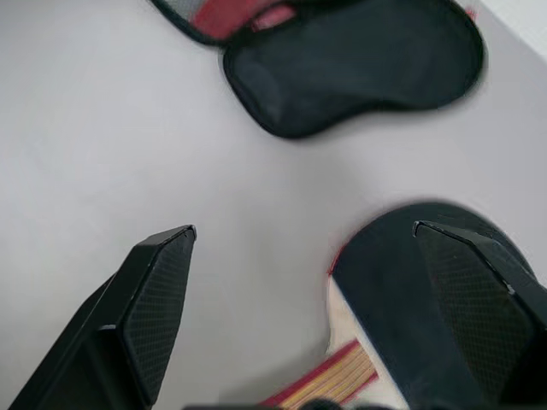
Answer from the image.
need distance the surface at column 386, row 122 to the surface at column 368, row 243
(in cm) 11.4
distance camera the surface at column 320, row 368
(in cm) 20.0
Can you see whether the surface at column 342, row 280 or the surface at column 132, row 354 is farther from the camera? surface at column 342, row 280
